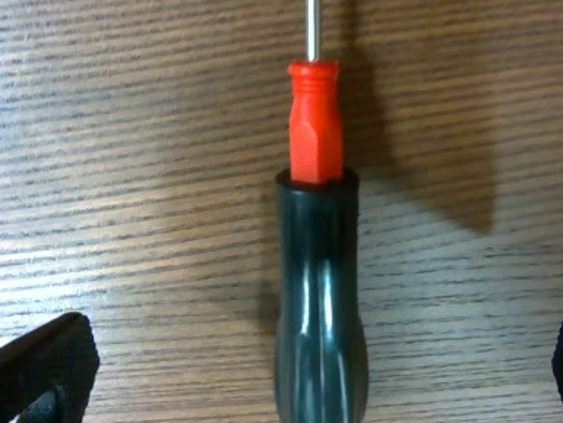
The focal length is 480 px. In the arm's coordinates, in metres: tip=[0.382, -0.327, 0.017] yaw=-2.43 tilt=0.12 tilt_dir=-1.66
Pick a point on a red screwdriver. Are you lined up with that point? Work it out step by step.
Red screwdriver: at (322, 371)
Where the gripper would land: (322, 313)
Gap right in the picture ≈ 0.000 m
Gap up in the picture ≈ -0.015 m
Picture right, in the arm's axes = (cos(yaw), sin(yaw)) = (cos(-2.43), sin(-2.43)) = (-0.757, -0.653)
Picture up, in the arm's axes = (-sin(yaw), cos(yaw)) = (0.653, -0.757)
Move = gap right × picture right + gap up × picture up = 0.000 × (-0.757, -0.653) + (-0.015) × (0.653, -0.757) = (-0.010, 0.011) m
New position = tip + move = (0.382, -0.327) + (-0.010, 0.011) = (0.372, -0.316) m
Distance to move = √((-0.010)² + 0.011²) = 0.015 m
Lined up (within 0.02 m)? 0.015 < 0.02, so yes
